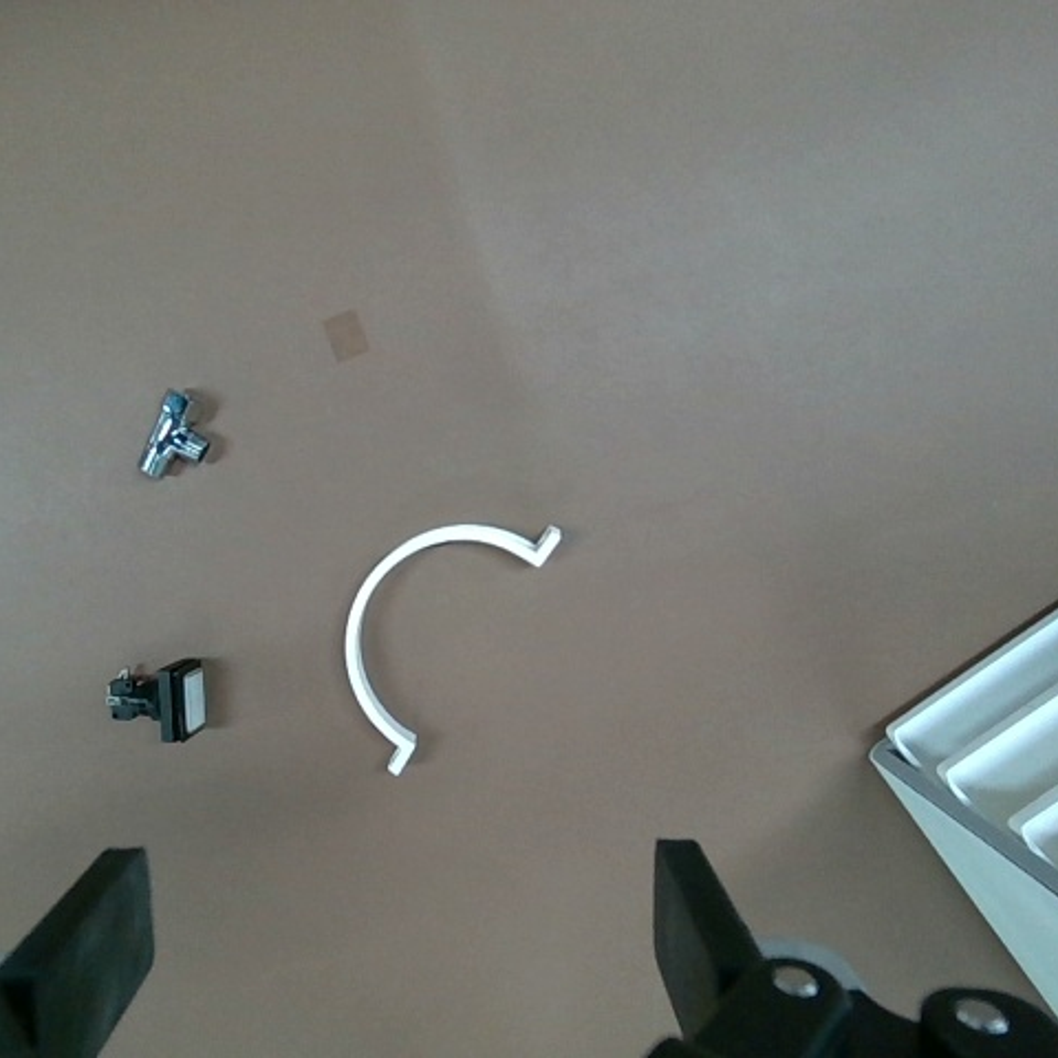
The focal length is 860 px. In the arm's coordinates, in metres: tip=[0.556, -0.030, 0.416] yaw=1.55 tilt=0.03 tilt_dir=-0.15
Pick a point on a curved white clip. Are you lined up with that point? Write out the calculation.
Curved white clip: at (457, 534)
Where the gripper would land: (448, 559)
Offset right in the picture: about 0.006 m
Offset up in the picture: about 0.017 m
Picture right, in the arm's axes = (cos(yaw), sin(yaw)) = (cos(1.55), sin(1.55)) = (0.021, 1.000)
Picture up, in the arm's axes = (-sin(yaw), cos(yaw)) = (-1.000, 0.021)
Move = offset right * picture right + offset up * picture up = 0.006 * (0.021, 1.000) + 0.017 * (-1.000, 0.021) = (-0.017, 0.006) m
New position = tip + move = (0.556, -0.030) + (-0.017, 0.006) = (0.539, -0.024) m
Distance to move = sqrt((-0.017)^2 + 0.006^2) = 0.018 m
Lined up (within 0.02 m)? 0.018 < 0.02, so yes
